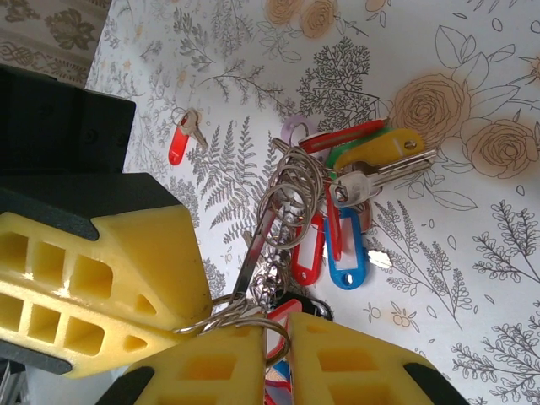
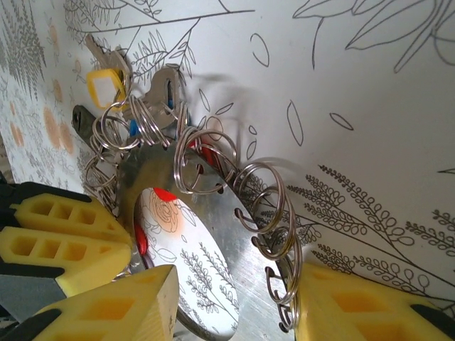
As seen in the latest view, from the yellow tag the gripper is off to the right.
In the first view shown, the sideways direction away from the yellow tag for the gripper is left.
